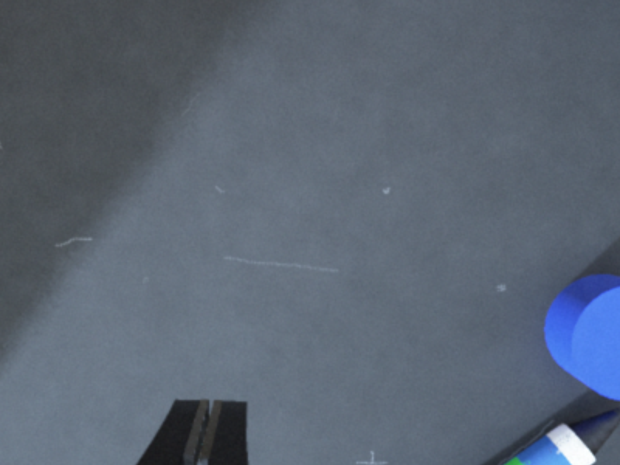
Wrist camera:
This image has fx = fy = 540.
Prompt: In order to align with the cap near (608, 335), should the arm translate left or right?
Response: Right

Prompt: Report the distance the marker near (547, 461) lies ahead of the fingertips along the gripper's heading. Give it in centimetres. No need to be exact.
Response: 11 centimetres

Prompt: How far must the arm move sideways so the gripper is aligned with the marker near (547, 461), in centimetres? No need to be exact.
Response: 14 centimetres to the right

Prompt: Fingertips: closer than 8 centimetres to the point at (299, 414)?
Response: Nope

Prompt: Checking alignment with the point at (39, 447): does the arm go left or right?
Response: Left

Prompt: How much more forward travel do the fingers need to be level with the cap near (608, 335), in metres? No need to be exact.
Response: 0.11 metres

